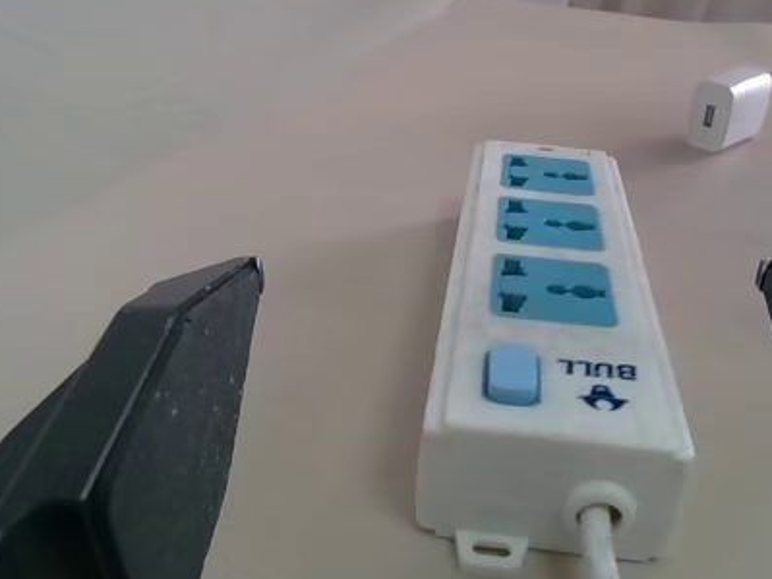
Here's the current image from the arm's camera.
12 cm wide hole, the strip pass or not
Yep
From the camera, how far is the white charger? [cm]
39.4 cm.
Measure the white charger to the strip, straight line. [cm]
About 25.3 cm apart.
Looking at this photo, what's the depth of the strip? [cm]
Its depth is about 18.9 cm.
